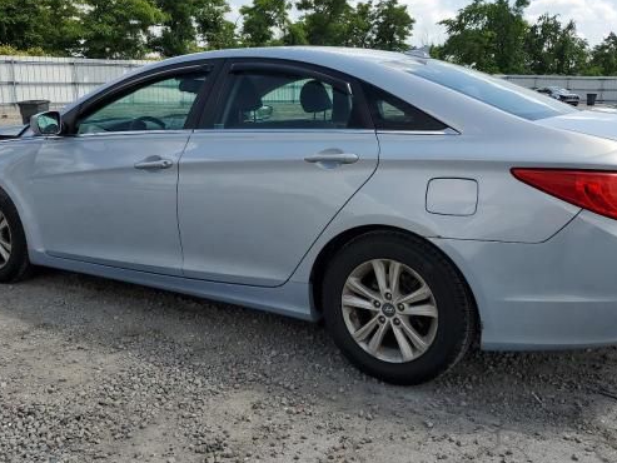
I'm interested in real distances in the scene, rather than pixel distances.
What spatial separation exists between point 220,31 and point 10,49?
20.7m

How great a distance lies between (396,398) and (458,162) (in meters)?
1.11

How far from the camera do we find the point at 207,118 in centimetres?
380

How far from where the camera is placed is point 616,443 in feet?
9.12

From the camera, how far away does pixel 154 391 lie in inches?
129

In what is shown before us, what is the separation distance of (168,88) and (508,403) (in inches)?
99.6

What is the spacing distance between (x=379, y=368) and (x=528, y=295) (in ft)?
2.63

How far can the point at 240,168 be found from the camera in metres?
3.56

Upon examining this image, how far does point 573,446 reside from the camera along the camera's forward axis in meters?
2.77

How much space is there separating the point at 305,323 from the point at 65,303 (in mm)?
1564

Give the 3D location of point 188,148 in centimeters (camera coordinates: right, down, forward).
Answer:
(-65, -45, 378)

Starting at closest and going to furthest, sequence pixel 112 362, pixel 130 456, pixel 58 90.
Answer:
pixel 130 456, pixel 112 362, pixel 58 90

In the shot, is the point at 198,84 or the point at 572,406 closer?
the point at 572,406

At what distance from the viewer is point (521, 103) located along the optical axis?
341 cm

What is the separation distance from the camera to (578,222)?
9.01 ft

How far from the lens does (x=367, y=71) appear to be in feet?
11.0

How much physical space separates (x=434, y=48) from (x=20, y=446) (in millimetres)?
65316

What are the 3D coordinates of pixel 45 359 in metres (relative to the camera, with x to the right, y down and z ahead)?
(-1.35, 0.66, 3.62)

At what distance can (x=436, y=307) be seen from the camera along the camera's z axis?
3047 millimetres

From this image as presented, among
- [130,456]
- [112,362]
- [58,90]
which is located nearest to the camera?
[130,456]

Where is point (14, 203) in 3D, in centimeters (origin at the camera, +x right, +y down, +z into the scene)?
(-193, -19, 461)

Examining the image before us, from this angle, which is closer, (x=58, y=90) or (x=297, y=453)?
(x=297, y=453)
